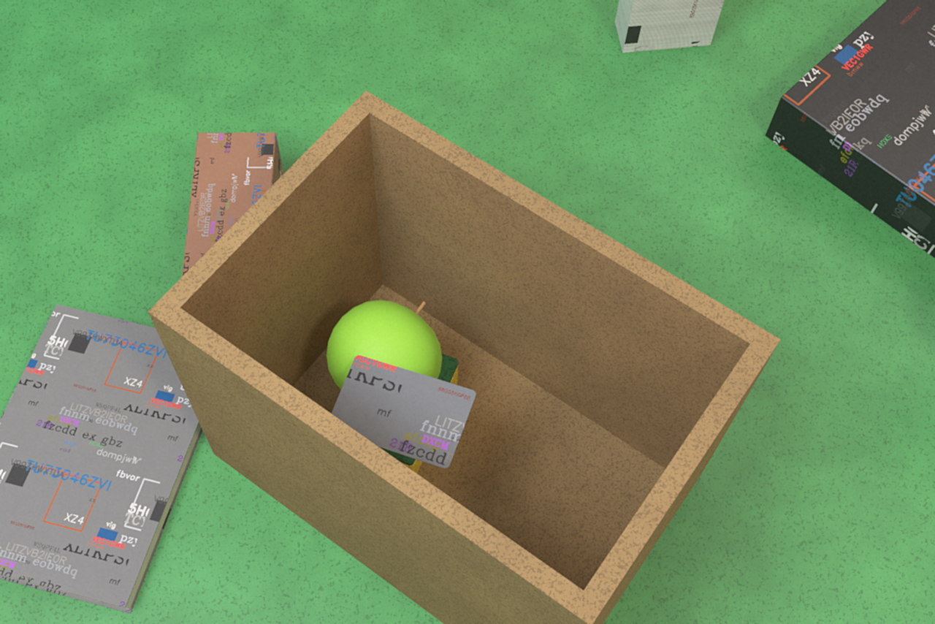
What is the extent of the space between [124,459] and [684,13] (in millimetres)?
599

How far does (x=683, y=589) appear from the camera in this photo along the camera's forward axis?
0.800m

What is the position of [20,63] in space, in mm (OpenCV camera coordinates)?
(-397, -220, 1010)

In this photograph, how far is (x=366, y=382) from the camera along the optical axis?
74.3 centimetres

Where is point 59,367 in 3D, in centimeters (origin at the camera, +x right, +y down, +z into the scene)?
(-30.6, 4.1, 85.1)

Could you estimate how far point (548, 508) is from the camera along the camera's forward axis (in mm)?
823

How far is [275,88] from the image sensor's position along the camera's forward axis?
1004 millimetres

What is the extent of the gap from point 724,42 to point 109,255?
576mm

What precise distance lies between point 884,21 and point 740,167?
0.598ft

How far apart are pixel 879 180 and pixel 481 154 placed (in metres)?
0.328

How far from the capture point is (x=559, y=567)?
802mm

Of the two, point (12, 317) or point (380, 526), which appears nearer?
point (380, 526)

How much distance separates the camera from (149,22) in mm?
1037

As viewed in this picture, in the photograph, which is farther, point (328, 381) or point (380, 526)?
point (328, 381)

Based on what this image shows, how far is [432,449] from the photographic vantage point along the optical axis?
0.720 metres

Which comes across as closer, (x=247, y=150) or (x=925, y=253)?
(x=247, y=150)

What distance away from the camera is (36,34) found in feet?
3.366
